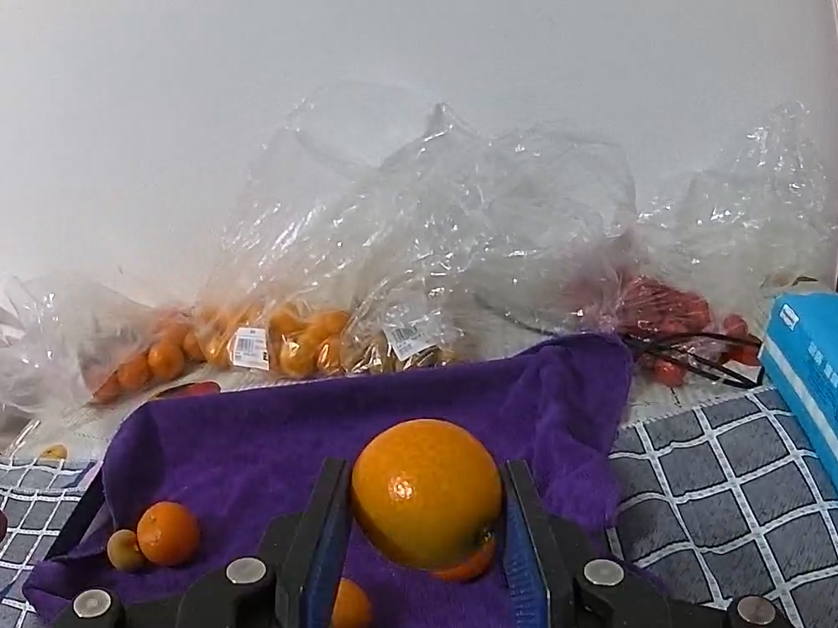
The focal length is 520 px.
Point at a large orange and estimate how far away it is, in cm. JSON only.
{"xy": [426, 485], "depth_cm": 10.0}
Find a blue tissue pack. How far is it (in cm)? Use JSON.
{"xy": [809, 353], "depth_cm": 24.8}
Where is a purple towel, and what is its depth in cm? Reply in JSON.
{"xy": [239, 459], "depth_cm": 36.3}
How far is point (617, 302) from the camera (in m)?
0.368
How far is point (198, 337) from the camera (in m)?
0.501
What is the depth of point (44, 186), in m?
0.508
